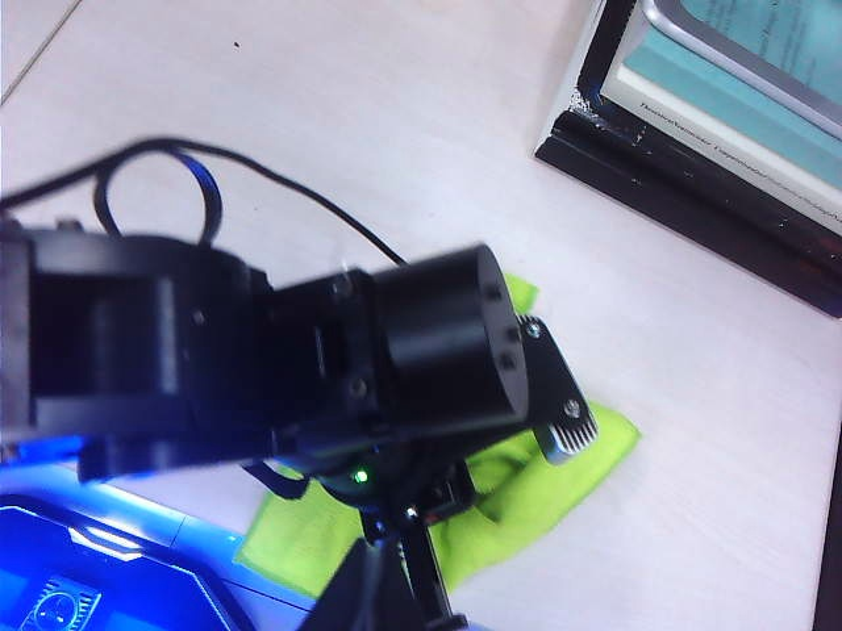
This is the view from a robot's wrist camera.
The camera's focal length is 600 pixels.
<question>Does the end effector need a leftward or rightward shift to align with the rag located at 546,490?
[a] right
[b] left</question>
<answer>[a]</answer>
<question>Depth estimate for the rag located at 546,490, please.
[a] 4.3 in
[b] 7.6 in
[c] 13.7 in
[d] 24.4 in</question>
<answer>[c]</answer>
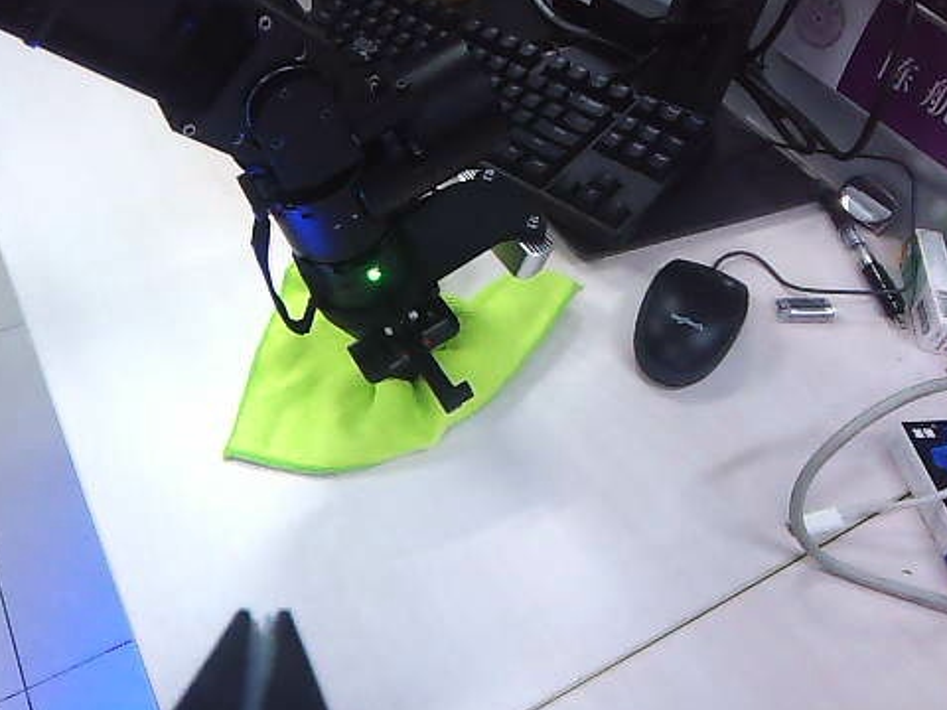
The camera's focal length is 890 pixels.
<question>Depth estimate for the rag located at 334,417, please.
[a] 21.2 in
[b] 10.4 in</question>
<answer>[a]</answer>
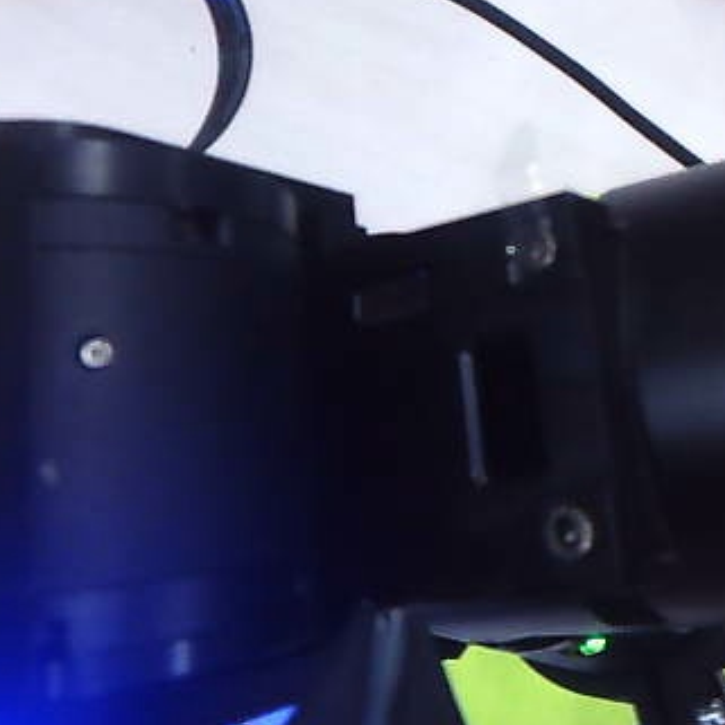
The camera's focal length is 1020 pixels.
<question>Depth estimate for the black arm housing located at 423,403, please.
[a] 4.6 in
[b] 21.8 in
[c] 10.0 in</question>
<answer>[a]</answer>
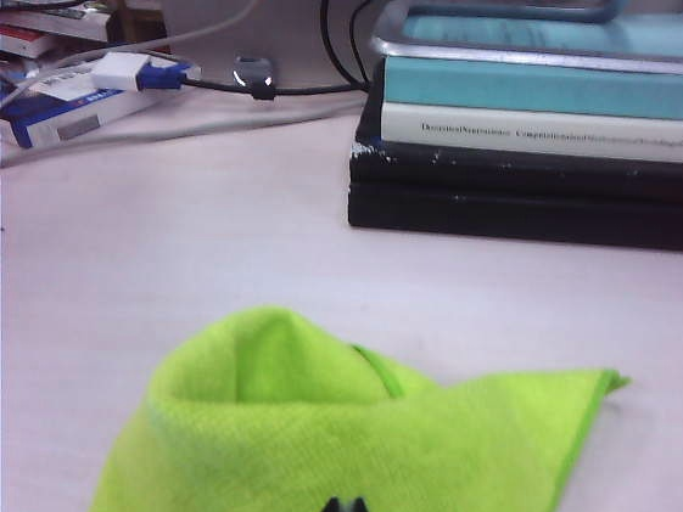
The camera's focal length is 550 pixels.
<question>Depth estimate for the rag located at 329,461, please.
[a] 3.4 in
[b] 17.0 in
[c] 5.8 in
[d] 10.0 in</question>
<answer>[c]</answer>
